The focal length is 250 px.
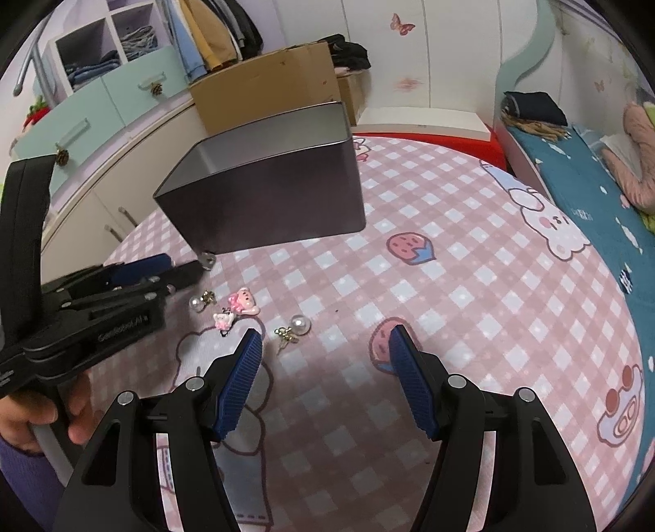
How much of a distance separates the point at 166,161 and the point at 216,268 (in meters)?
0.769

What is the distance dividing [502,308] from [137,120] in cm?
106.1

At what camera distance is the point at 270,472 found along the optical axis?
92 millimetres

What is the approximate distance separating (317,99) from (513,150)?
0.882 metres

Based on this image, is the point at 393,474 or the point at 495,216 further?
the point at 495,216

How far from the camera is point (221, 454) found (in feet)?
0.329

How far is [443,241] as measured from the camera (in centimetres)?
15.3

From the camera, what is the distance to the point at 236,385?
8.2 cm

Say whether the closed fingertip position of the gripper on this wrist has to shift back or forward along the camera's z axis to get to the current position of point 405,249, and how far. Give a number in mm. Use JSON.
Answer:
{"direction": "forward", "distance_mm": 26}

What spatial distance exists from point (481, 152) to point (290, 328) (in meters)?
1.185

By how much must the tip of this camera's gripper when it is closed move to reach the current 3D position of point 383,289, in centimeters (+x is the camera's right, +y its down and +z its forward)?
(3.3, -2.7, 1.3)

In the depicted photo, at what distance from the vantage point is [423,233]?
16.0 cm

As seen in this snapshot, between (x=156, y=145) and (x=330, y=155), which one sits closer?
(x=330, y=155)

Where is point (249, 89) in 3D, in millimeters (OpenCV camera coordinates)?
(-231, -573, 614)

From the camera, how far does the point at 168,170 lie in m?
0.697

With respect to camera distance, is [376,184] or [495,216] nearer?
[495,216]

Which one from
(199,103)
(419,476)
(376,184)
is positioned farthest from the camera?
(199,103)

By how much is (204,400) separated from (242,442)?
0.058 meters

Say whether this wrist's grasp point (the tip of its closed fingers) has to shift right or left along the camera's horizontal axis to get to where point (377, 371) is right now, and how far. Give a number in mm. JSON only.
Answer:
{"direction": "right", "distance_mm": 25}

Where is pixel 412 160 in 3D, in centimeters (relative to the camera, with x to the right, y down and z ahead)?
(8.5, -10.8, 21.6)

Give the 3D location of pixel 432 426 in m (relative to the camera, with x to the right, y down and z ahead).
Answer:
(0.033, 0.046, 0.060)

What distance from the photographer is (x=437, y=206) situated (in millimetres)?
173

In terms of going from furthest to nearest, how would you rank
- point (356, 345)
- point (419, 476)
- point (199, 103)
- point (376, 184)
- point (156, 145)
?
point (199, 103) > point (156, 145) > point (376, 184) > point (356, 345) > point (419, 476)

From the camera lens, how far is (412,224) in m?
0.167

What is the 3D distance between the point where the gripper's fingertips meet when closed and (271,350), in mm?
31

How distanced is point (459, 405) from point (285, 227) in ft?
0.487

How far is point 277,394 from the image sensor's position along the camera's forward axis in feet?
0.387
